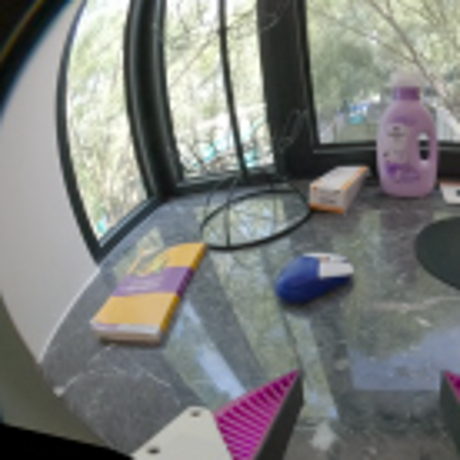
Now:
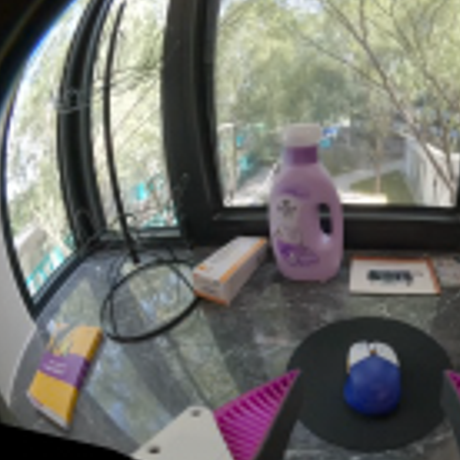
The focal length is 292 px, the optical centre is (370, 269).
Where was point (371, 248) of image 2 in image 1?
[453, 177]
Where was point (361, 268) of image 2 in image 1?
[450, 188]
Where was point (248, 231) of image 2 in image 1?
[346, 162]
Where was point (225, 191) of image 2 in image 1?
[319, 132]
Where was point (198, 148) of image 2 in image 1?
[303, 91]
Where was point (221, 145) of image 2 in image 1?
[319, 91]
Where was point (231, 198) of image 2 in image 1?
[327, 137]
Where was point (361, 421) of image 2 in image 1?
out of view
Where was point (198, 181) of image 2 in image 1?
[301, 119]
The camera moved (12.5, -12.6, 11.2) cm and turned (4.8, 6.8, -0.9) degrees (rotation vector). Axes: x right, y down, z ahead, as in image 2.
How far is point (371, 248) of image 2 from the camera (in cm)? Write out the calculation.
Match in image 1: (453, 177)
Lens distortion: too large to triangulate
Depth ≈ 62.1 cm
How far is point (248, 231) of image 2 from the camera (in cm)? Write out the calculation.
Match in image 1: (346, 162)
Lens distortion: too large to triangulate
Depth ≈ 58.2 cm
